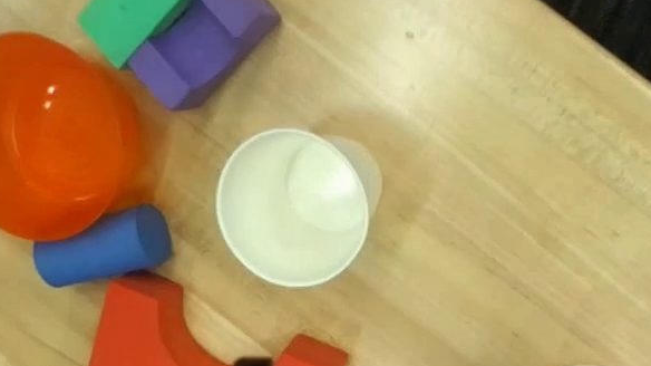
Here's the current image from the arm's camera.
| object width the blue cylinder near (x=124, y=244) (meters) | 0.033 |
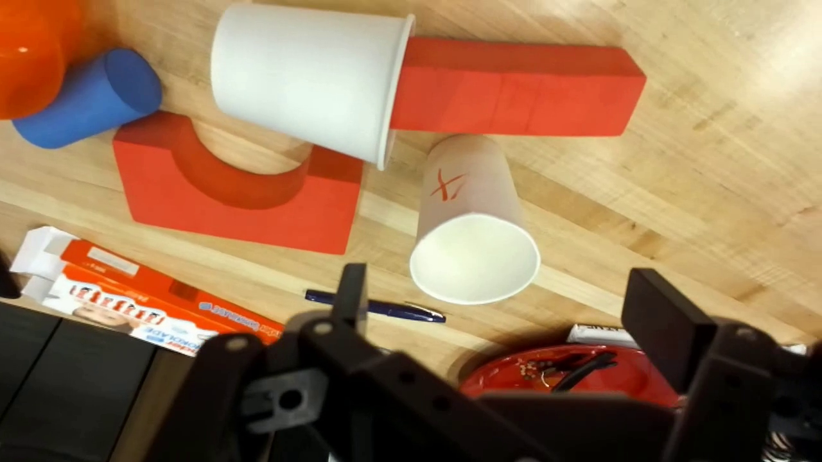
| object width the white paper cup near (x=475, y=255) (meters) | 0.059 |
